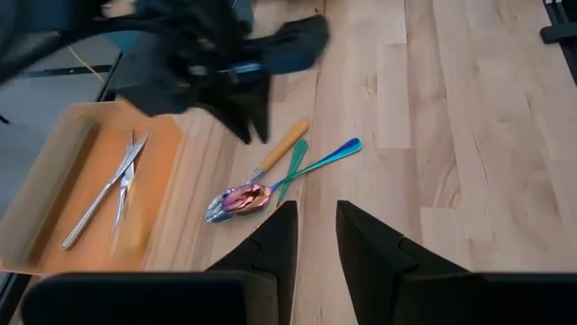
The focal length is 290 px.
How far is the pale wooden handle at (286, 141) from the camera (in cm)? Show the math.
True span ~ 9.7 cm
Edges: (261, 168), (306, 121)
Span in the image = sqrt((306 - 261)**2 + (168 - 121)**2) = 65 px
Depth = focal length * true span / span in the image = 290 * 9.7 / 65 = 43.3 cm
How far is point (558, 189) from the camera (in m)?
0.320
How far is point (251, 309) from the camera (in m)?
0.037
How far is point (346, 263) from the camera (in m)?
0.092
